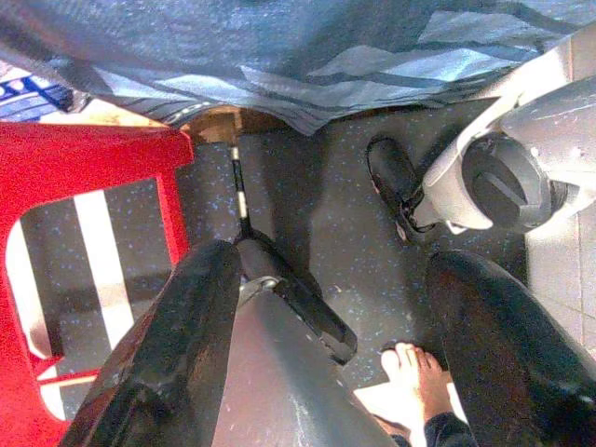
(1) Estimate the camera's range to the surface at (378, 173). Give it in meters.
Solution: About 0.634 meters from the camera.
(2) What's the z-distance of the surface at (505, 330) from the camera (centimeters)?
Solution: Close to 6.7 centimeters.
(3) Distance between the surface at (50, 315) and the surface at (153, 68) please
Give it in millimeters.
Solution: It's about 536 millimeters.
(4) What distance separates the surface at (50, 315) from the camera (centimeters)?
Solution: That's 63.3 centimeters.
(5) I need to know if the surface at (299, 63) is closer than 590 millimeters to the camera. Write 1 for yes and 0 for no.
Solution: 1
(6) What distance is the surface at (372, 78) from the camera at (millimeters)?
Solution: The camera is 330 millimeters from the surface at (372, 78).
